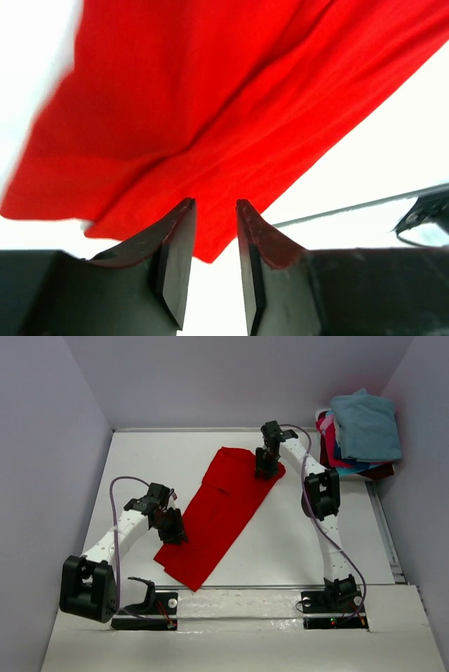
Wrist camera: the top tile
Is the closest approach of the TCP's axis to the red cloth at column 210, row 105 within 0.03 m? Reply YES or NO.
YES

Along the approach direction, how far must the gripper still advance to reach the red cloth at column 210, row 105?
About 6.7 cm

